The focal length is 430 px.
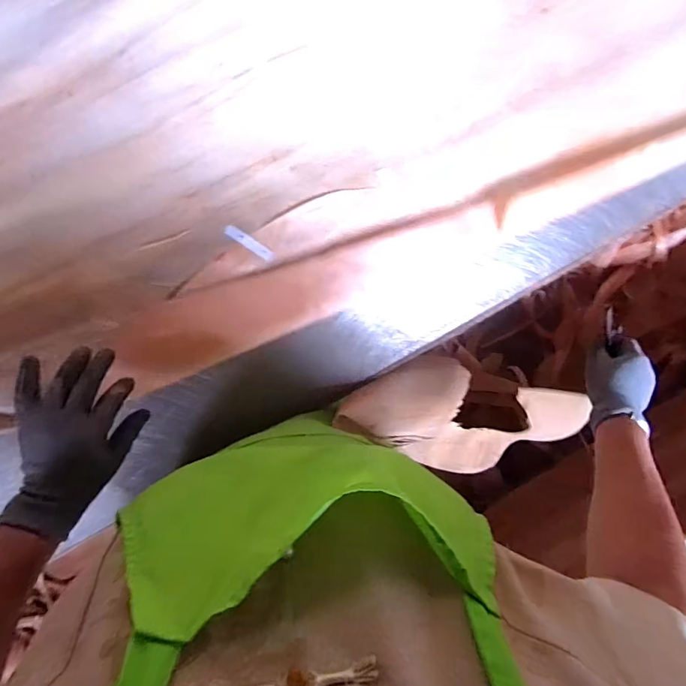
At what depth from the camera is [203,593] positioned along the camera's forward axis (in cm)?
22.7

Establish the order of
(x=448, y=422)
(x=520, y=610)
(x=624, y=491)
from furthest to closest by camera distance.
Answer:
(x=448, y=422) → (x=624, y=491) → (x=520, y=610)

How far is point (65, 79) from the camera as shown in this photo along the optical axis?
0.539m

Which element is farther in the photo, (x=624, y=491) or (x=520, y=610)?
(x=624, y=491)

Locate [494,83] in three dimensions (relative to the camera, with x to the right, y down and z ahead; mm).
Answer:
(208, -355, 583)

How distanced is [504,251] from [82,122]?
0.570 meters

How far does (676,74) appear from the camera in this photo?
583 mm

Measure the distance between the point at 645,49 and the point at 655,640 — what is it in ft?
2.348

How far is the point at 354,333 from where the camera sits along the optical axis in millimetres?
579

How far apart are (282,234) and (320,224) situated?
0.050 metres

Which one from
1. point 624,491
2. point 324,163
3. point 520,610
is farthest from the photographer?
point 324,163

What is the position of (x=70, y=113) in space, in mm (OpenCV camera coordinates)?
(-341, -287, 533)

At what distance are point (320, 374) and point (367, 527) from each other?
33.6cm

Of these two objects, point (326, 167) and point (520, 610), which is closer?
point (520, 610)

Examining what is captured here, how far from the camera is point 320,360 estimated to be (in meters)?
0.591

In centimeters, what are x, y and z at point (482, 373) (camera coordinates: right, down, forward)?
(45.6, 9.9, 138.7)

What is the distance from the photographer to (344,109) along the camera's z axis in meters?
0.578

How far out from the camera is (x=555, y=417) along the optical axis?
2.501ft

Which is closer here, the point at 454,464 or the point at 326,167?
the point at 326,167

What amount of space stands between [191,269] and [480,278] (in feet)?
1.278

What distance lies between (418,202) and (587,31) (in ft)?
1.127

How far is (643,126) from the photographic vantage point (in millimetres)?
571

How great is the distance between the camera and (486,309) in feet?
2.000
